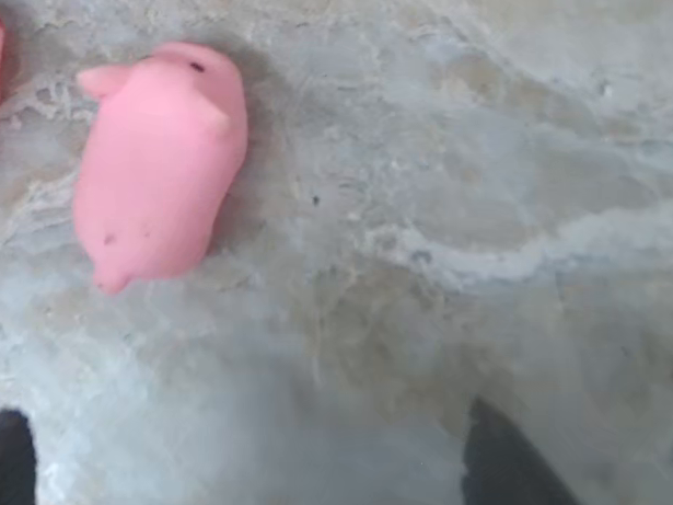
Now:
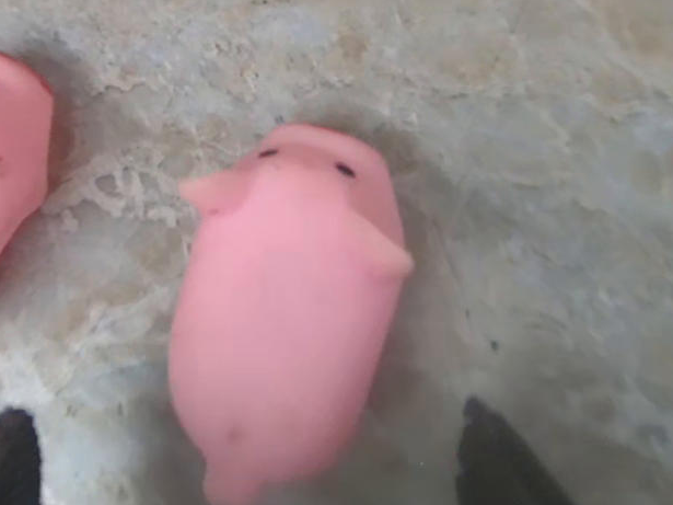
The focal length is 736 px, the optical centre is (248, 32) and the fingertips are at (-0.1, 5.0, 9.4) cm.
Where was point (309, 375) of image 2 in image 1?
[163, 202]
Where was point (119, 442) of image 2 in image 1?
[48, 275]
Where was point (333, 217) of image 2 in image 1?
[181, 95]
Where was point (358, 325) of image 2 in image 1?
[200, 170]
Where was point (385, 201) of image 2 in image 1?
[232, 93]
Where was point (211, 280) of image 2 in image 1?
[100, 143]
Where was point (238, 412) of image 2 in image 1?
[112, 227]
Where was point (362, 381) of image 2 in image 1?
[206, 211]
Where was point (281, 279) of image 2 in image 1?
[146, 138]
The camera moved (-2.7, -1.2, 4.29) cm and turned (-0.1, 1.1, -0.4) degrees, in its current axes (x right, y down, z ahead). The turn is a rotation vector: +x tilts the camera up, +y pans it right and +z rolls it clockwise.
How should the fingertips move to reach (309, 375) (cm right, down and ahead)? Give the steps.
In image 1: (163, 202)
Lens distortion: small
With the camera's turn undone = (163, 202) rotated by (0.1, -1.1, 0.4) degrees = (148, 200)
Disparity in y = 200 - 375 = -175 px
Pixels from centre = 200 - 32 = 168 px
Depth = (focal length * move down - pixels from centre * move ahead) / disparity = (736 * (-1.2) - 168 * 4.29) / (-175) = (-883.2 - 720.72) / (-175) = -1603.92 / (-175) = 9.2 cm
Right of the camera ≈ 0.8 cm
Down from the camera ≈ 4.0 cm
Offset = (right, down, depth) - fingertips = (0.8, 4.0, 9.2) - (-0.1, 5.0, 9.4) = (0.9, -1.0, -0.2) cm
Between the fingers? maybe
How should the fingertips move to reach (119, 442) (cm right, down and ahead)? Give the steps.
In image 1: (48, 275)
Lens distortion: small
With the camera's turn undone = (48, 275) rotated by (0.1, -1.1, 0.4) degrees = (31, 273)
Disparity in y = 273 - 442 = -169 px
Pixels from centre = 273 - 32 = 241 px
Depth = (focal length * move down - pixels from centre * move ahead) / disparity = (736 * (-1.2) - 241 * 4.29) / (-169) = (-883.2 - 1033.89) / (-169) = -1917.09 / (-169) = 11.3 cm
Right of the camera ≈ -2.0 cm
Down from the camera ≈ 5.9 cm
Offset = (right, down, depth) - fingertips = (-2.0, 5.9, 11.3) - (-0.1, 5.0, 9.4) = (-1.9, 0.9, 1.9) cm
Between the fingers? maybe
